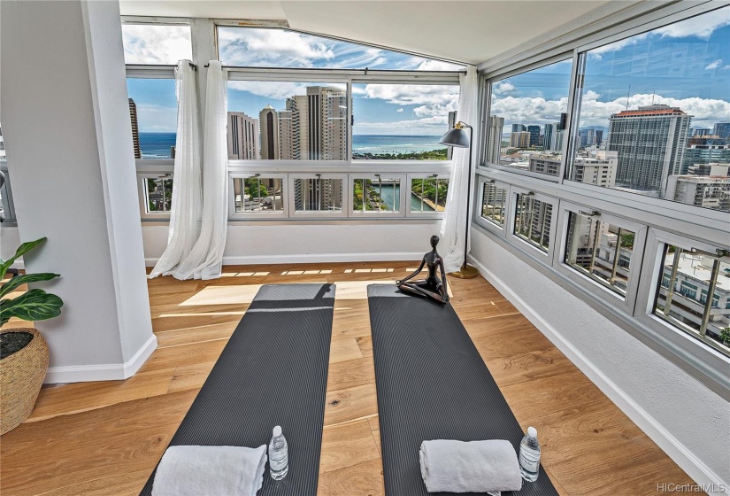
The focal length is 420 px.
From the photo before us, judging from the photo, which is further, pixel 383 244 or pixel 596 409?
pixel 383 244

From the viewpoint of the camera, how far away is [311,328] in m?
2.78

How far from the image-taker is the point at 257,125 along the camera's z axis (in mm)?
4250

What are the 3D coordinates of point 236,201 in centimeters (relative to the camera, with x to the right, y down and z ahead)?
(-134, -48, 439)

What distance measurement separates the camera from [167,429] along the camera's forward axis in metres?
1.99

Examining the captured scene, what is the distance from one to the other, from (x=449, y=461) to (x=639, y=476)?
2.87 ft

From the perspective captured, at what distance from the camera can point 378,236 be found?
4.54m

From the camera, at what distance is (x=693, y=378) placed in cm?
180

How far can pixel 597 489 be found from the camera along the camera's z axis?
1.67m

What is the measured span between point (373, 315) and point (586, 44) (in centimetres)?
218

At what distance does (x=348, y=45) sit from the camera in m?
4.19

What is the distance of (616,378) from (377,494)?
1.47 meters

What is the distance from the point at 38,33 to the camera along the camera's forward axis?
2.05 m

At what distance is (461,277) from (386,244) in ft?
3.01

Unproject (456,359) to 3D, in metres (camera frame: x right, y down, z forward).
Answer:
(0.52, 0.64, 2.42)

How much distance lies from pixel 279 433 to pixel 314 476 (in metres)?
0.21

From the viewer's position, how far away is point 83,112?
2125mm

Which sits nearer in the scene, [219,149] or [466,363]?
[466,363]

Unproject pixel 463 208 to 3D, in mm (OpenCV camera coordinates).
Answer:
(1002, -402, 4305)

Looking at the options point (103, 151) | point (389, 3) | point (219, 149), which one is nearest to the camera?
point (103, 151)

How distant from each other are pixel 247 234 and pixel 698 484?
3.87 meters

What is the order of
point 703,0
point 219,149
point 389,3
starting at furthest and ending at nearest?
1. point 219,149
2. point 389,3
3. point 703,0

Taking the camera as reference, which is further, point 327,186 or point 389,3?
point 327,186
